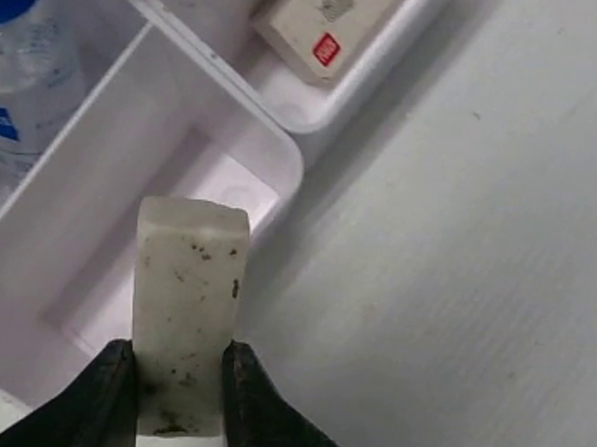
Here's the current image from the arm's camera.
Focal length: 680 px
true distance the point at <145, 337> to the point at <31, 306> (centimetres) ... 9.4
the point at <486, 265> depth from viewpoint (centimetres) ... 24.4
nearer item, the point at <145, 337> vs the point at <114, 183> ... point at <145, 337>
